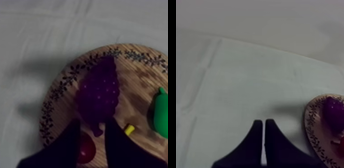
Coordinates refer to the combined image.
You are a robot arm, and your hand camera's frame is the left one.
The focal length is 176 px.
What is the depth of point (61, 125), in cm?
29.6
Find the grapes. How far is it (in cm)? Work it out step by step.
Position in the image: (100, 91)
Edge pixels: (83, 120), (115, 67)
Size in pixels = √((115 - 83)² + (120 - 67)²) = 62 px
Real size ≈ 9.6 cm
Depth = focal length × real size / size in pixels = 176 × 9.6 / 62 = 27.3 cm
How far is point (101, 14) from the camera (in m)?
0.328
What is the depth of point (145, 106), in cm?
30.5
